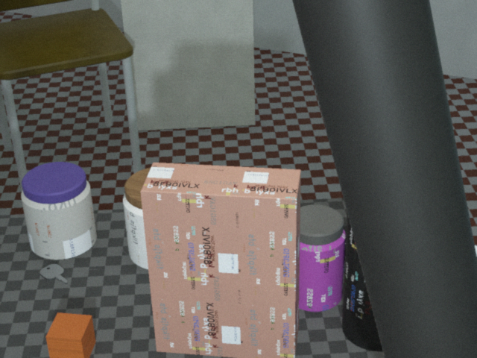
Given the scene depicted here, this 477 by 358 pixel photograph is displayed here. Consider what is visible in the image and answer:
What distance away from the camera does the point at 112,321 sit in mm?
976

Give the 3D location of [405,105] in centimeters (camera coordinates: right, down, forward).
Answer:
(9.0, -3.9, 46.5)

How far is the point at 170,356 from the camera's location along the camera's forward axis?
36.49 inches

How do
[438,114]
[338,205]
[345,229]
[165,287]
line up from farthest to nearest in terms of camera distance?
[338,205]
[345,229]
[165,287]
[438,114]

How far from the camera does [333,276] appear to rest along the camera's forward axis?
0.954 m

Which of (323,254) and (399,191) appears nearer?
(399,191)

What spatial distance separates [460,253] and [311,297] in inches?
17.98

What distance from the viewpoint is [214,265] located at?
85.9 centimetres

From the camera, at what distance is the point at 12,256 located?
1.086m

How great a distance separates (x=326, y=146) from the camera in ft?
10.176

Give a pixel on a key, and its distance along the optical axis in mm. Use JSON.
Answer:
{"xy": [53, 273], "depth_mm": 1049}

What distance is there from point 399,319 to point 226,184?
32.4cm

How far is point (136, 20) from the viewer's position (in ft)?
9.858

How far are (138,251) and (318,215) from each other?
0.756ft

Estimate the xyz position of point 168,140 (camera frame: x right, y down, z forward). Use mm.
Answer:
(-257, -140, 3168)

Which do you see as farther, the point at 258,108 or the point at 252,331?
the point at 258,108

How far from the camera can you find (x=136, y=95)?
3.155 m
